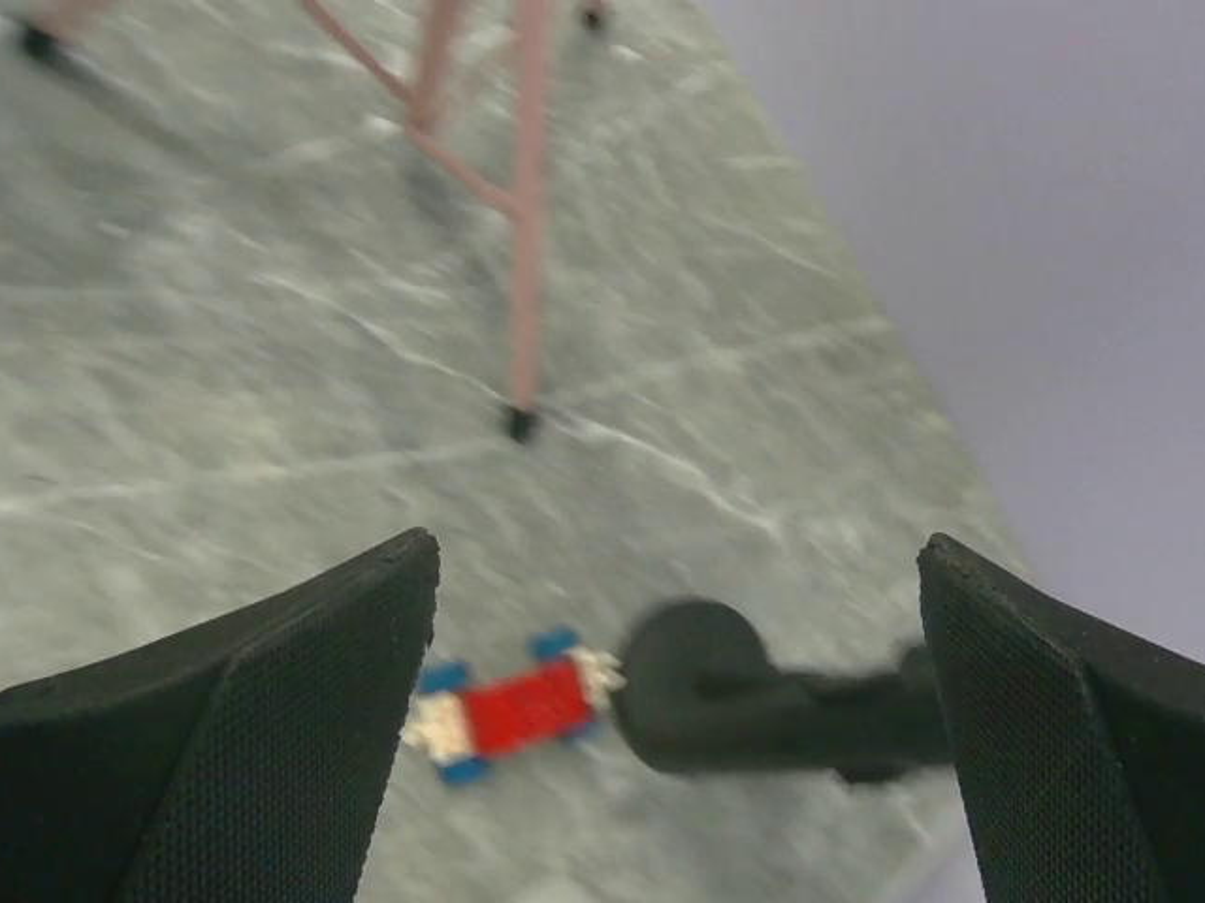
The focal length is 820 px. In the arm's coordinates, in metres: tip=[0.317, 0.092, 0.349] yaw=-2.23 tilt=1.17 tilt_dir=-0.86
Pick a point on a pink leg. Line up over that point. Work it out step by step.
Pink leg: pixel (533, 236)
Going straight down, the gripper lands at: (430, 623)
Offset right in the image ≈ 0.019 m
Offset up in the image ≈ 0.183 m
Image right, in the arm's axes = (cos(yaw), sin(yaw)) = (cos(-2.23), sin(-2.23)) = (-0.612, -0.790)
Image up, in the arm's axes = (-sin(yaw), cos(yaw)) = (0.790, -0.612)
Move = offset right × image right + offset up × image up = 0.019 × (-0.612, -0.790) + 0.183 × (0.790, -0.612) = (0.133, -0.127) m
New position = tip + move = (0.317, 0.092) + (0.133, -0.127) = (0.450, -0.035) m
Distance to move = √(0.133² + (-0.127)²) = 0.184 m
Lined up before the move (within 0.02 m)? 0.184 ≥ 0.02, so no
